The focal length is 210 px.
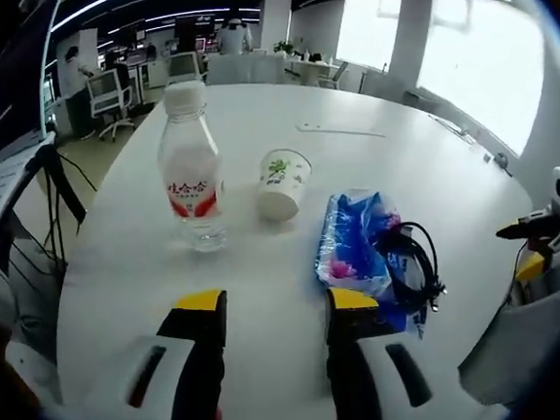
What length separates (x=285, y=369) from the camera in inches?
5.69

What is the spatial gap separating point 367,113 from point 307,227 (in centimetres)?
69.9

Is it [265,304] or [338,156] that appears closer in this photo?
[265,304]

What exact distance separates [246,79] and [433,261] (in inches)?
44.43

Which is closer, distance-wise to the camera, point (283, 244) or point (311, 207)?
point (283, 244)

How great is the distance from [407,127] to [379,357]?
925 millimetres

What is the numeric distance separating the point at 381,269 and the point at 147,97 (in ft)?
15.423

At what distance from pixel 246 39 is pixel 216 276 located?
2.805 m

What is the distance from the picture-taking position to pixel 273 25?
376.2 centimetres

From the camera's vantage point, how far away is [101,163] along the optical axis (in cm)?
156.6

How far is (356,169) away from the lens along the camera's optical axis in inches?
15.28

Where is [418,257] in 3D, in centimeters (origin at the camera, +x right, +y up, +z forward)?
(18.6, -6.5, 22.5)

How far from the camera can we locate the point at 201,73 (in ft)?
6.557

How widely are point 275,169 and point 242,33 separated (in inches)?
103.92

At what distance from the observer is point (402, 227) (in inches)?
9.85

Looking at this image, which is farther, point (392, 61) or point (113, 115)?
point (392, 61)

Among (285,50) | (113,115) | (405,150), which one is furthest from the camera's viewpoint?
(285,50)

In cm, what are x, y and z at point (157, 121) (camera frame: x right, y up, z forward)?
(-36.2, 26.1, 48.9)

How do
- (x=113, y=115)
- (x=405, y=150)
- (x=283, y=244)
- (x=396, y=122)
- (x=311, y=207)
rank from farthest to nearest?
1. (x=113, y=115)
2. (x=396, y=122)
3. (x=405, y=150)
4. (x=311, y=207)
5. (x=283, y=244)

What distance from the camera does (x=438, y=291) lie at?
18.5cm

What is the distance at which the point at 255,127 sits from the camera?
477 mm

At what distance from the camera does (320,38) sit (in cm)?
370.3

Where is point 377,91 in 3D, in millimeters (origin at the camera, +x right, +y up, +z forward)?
(1115, 1320, 1846)
